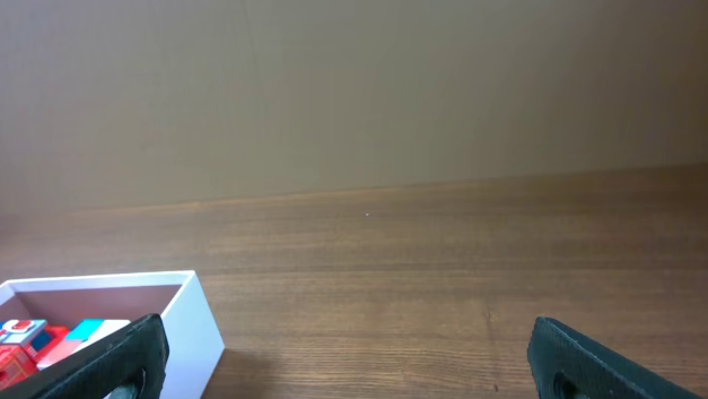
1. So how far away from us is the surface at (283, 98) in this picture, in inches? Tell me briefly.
From the viewpoint of this photo, the surface at (283, 98) is 23.2in away.
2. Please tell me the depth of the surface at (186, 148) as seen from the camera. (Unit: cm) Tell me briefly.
The distance between the lens and the surface at (186, 148) is 64.5cm.
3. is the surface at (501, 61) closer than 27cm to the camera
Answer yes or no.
No
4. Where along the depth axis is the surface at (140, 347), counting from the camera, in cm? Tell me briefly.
The surface at (140, 347) sits 8.2cm from the camera.
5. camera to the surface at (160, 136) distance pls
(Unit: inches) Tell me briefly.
The camera sees the surface at (160, 136) at a depth of 25.2in.
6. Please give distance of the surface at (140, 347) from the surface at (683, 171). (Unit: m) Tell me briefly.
From the surface at (140, 347) to the surface at (683, 171) it is 0.736m.
